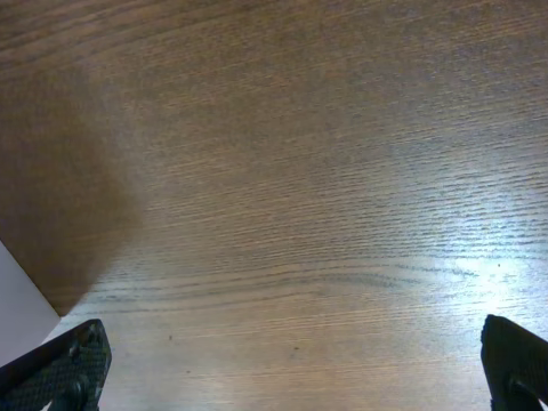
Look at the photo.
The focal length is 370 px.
### Guess how far the surface at (444, 252) is from the lens. Report lengths in cm. Number only.
21.5

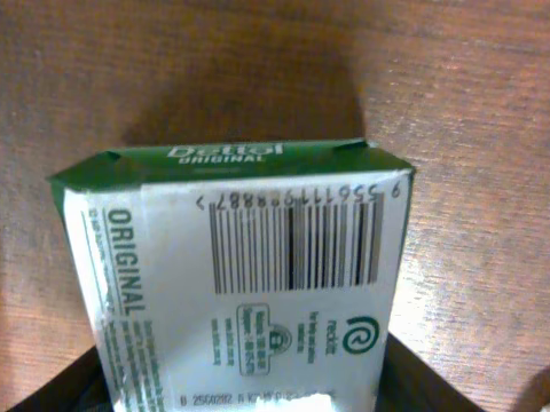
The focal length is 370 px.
### Guess how far the surface at (123, 21) is from the lens. Report lengths in cm. Number only.
6.5

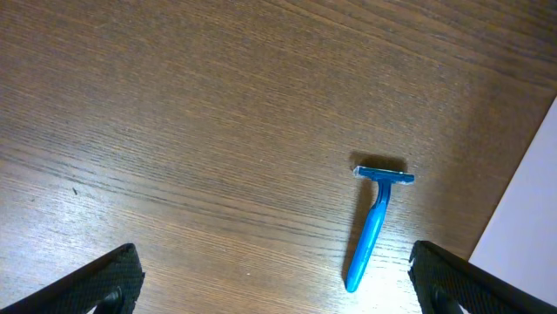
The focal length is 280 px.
### Guess how far the surface at (411, 113) is from the lens. Report lengths in cm. Number only.
19.9

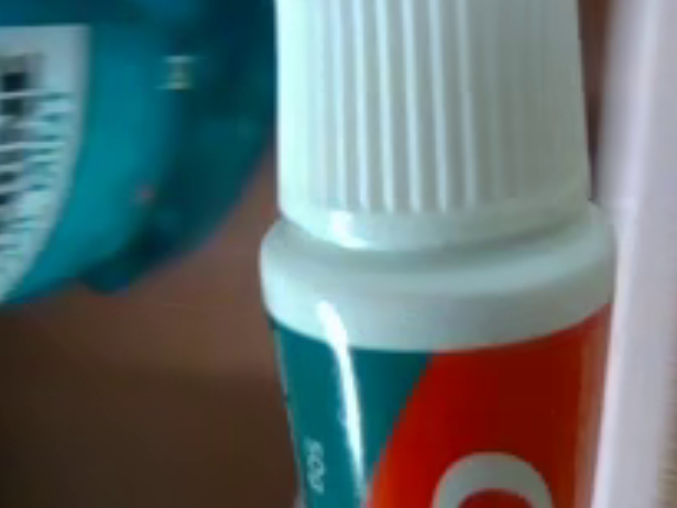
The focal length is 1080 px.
### Guess how far the surface at (173, 136) is from the lens. Report lengths in cm. Number only.
21.1

